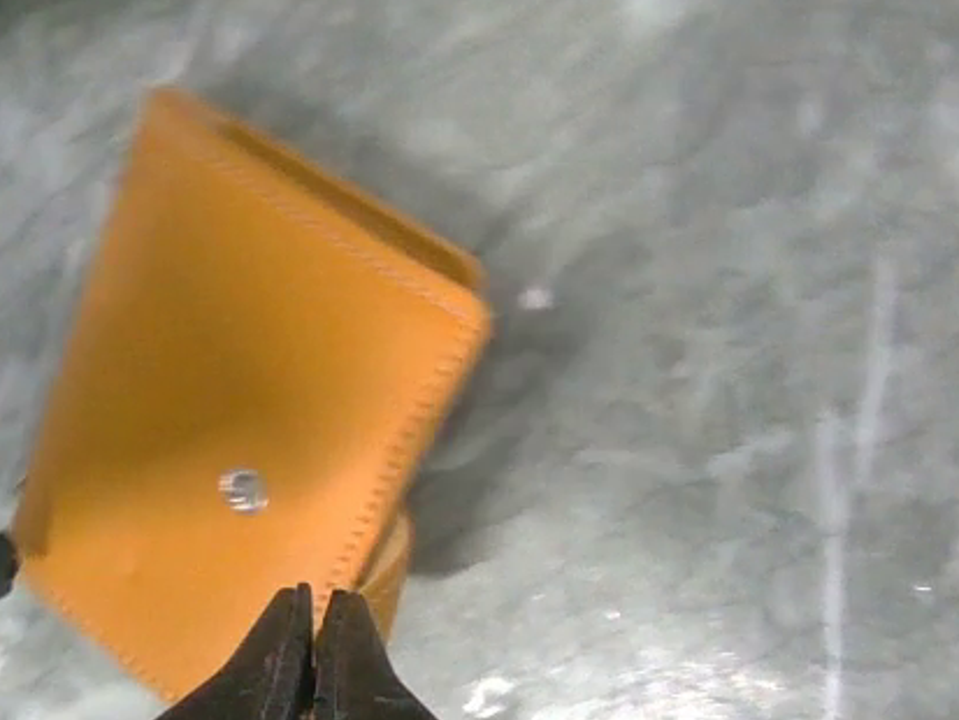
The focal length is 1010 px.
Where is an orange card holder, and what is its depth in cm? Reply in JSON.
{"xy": [282, 326], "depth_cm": 17.1}
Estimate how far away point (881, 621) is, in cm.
15.3
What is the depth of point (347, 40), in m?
0.172
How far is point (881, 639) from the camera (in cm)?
15.3
